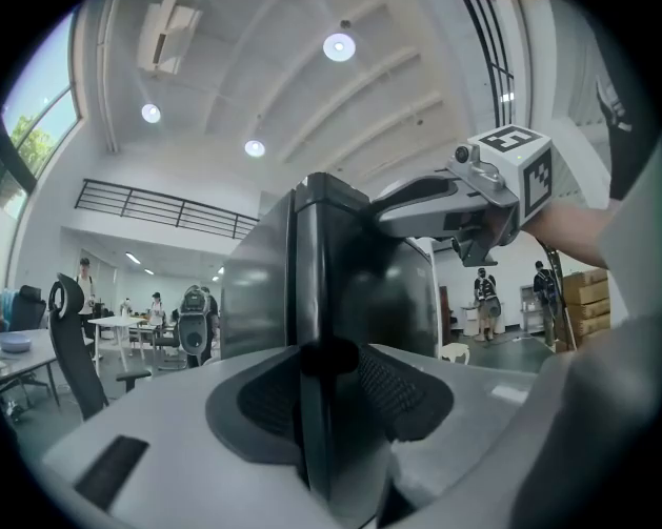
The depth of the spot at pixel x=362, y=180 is 6377 mm.
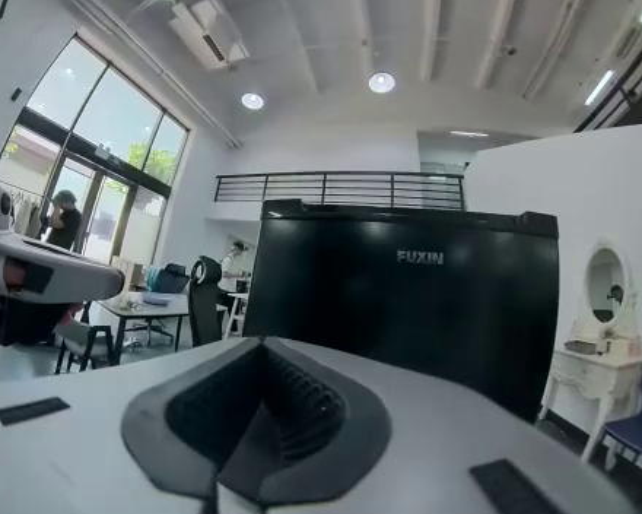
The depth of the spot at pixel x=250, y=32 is 3193 mm.
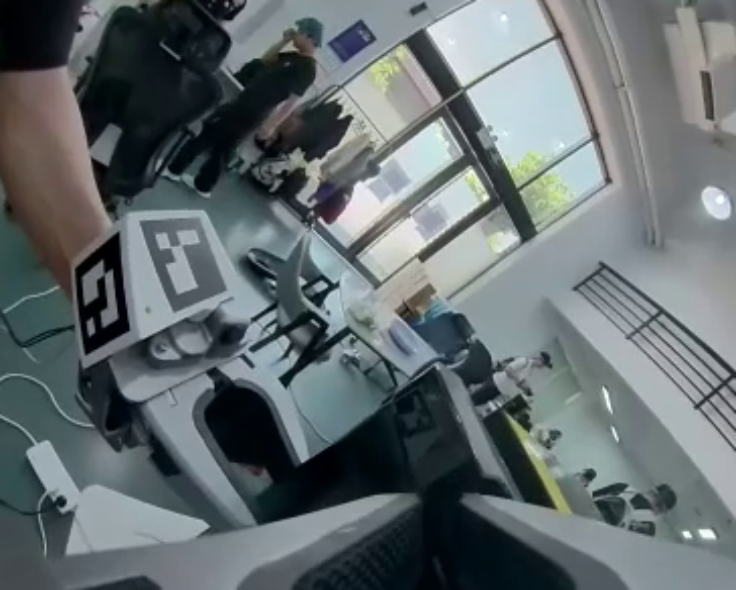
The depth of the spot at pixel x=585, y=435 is 4800 mm.
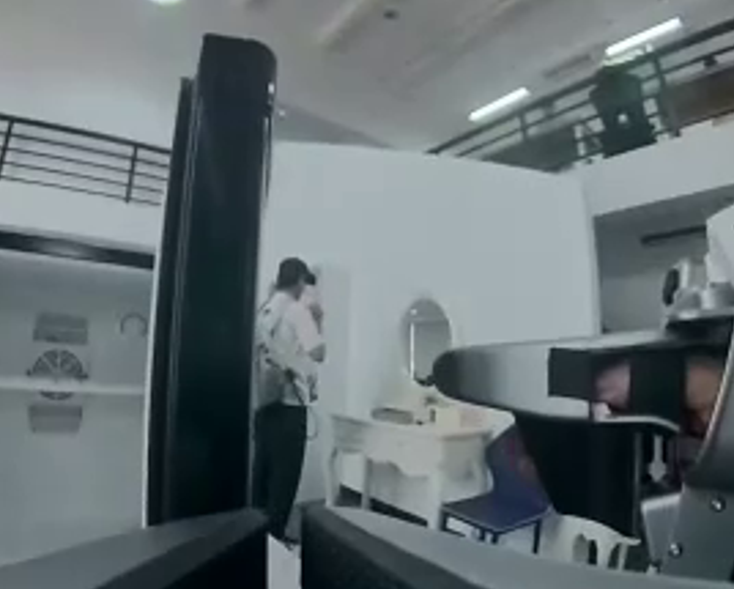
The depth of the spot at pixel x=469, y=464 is 2178 mm.
